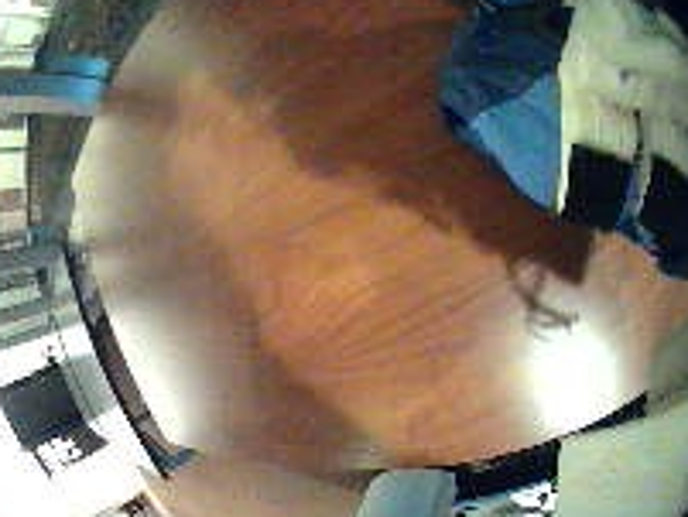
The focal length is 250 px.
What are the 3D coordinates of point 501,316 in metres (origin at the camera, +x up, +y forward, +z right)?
(-0.034, 0.144, 0.097)

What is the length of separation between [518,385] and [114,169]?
0.507 m

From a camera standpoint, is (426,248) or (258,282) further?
(258,282)

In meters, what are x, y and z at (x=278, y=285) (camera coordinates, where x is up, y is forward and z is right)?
(-0.021, 0.195, -0.050)

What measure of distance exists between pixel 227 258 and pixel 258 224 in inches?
1.86

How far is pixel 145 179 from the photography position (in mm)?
240

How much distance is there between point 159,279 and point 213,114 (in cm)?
19.9

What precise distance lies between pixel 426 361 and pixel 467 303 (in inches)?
1.87

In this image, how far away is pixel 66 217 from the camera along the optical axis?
1.015m

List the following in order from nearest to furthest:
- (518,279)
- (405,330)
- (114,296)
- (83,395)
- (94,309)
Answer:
(518,279), (405,330), (114,296), (83,395), (94,309)

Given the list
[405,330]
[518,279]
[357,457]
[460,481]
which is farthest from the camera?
[460,481]

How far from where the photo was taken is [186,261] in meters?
0.230

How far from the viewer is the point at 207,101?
192 millimetres

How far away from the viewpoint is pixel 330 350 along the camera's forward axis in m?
0.188

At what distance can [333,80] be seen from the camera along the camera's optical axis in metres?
0.155

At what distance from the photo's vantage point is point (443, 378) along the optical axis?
6.34 inches

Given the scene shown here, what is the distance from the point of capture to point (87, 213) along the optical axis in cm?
32.4

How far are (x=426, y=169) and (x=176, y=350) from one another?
1.081ft

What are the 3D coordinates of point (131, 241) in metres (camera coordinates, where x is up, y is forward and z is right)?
(0.026, 0.268, -0.279)

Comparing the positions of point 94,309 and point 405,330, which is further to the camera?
point 94,309

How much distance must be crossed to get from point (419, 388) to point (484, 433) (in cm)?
6.4

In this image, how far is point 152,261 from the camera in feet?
0.838

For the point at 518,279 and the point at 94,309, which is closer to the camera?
the point at 518,279
